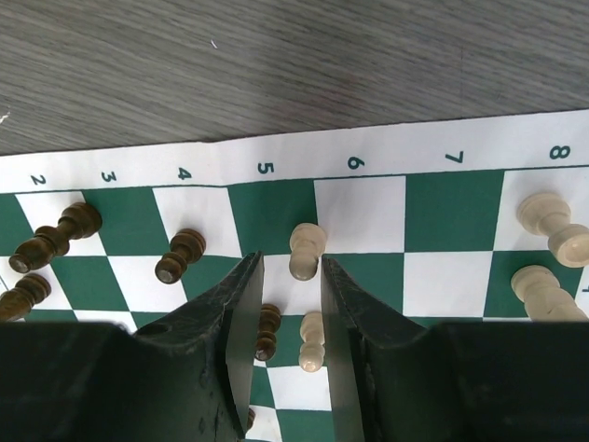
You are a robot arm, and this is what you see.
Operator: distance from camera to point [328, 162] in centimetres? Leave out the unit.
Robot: 14.7
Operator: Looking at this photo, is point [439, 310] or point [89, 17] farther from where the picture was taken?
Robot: point [439, 310]
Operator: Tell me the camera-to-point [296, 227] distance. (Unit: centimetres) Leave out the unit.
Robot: 16.1
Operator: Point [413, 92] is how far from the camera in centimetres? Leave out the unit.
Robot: 13.1
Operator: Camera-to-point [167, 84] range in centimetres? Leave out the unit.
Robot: 14.2
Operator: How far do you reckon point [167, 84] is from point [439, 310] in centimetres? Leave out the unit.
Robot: 15.6
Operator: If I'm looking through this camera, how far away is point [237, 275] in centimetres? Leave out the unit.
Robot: 11.7
